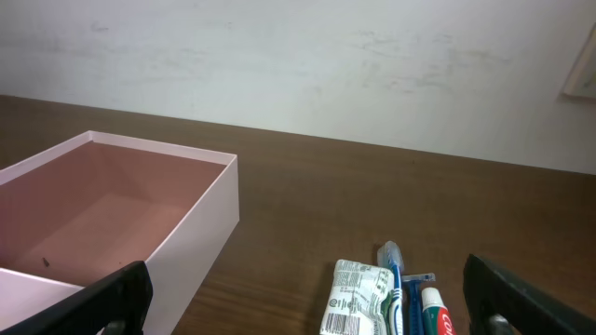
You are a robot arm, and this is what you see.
Work out how much the end effector should move sideways and vertically to point at the toothpaste tube near (435, 313).
Right: 119 mm, then down: 150 mm
Approach-axis distance from fingertips to the toothpaste tube near (435, 313), please.
110 mm
